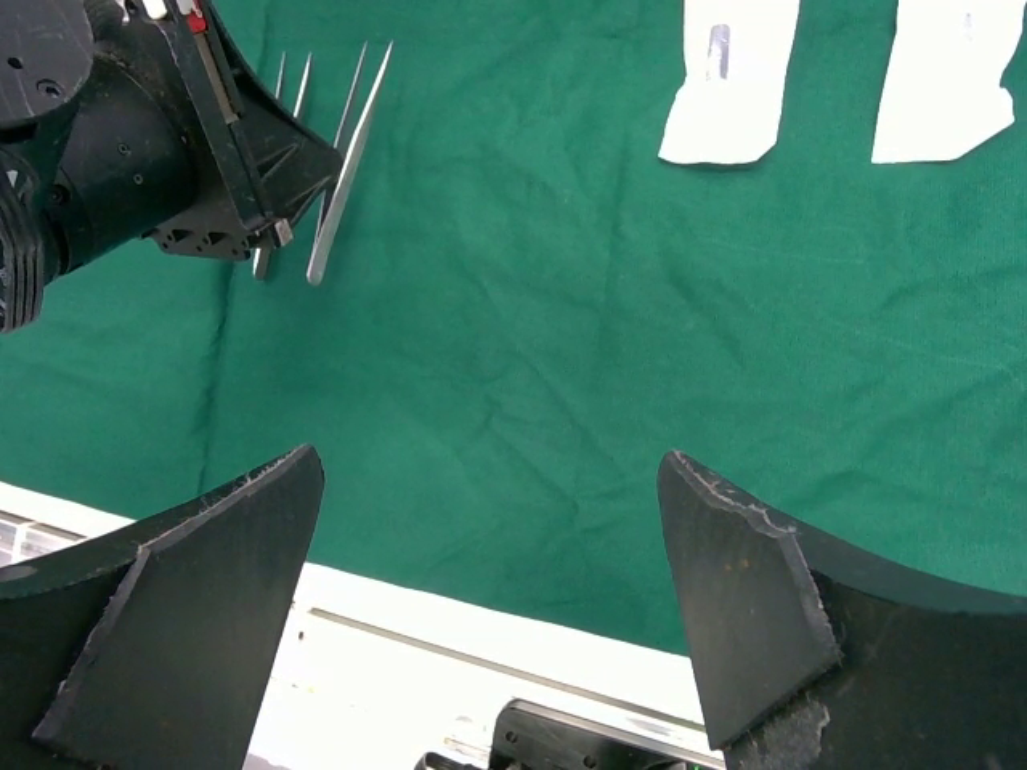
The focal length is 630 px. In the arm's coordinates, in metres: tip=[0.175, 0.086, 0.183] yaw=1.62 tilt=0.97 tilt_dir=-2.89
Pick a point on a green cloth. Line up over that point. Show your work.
Green cloth: pixel (551, 305)
Going straight down, the gripper lands at: (597, 446)
Gap right in the picture ~ -0.022 m
Gap up in the picture ~ 0.072 m
Picture right, in the arm's axes = (cos(yaw), sin(yaw)) = (cos(1.62), sin(1.62)) = (-0.049, 0.999)
Picture up, in the arm's axes = (-sin(yaw), cos(yaw)) = (-0.999, -0.049)
Move = gap right * picture right + gap up * picture up = -0.022 * (-0.049, 0.999) + 0.072 * (-0.999, -0.049) = (-0.071, -0.026) m
New position = tip + move = (0.175, 0.086) + (-0.071, -0.026) = (0.104, 0.060) m
Length of the move = sqrt((-0.071)**2 + (-0.026)**2) = 0.076 m
Lined up before moving (within 0.02 m)? 0.076 >= 0.02, so no
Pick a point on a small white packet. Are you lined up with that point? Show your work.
Small white packet: pixel (726, 113)
Going straight down, the gripper lands at: (597, 446)
Gap right in the picture ~ 0.064 m
Gap up in the picture ~ 0.159 m
Picture right, in the arm's axes = (cos(yaw), sin(yaw)) = (cos(1.62), sin(1.62)) = (-0.049, 0.999)
Picture up, in the arm's axes = (-sin(yaw), cos(yaw)) = (-0.999, -0.049)
Move = gap right * picture right + gap up * picture up = 0.064 * (-0.049, 0.999) + 0.159 * (-0.999, -0.049) = (-0.162, 0.056) m
New position = tip + move = (0.175, 0.086) + (-0.162, 0.056) = (0.013, 0.142) m
Length of the move = sqrt((-0.162)**2 + 0.056**2) = 0.171 m
Lined up (within 0.02 m)? 0.171 >= 0.02, so no
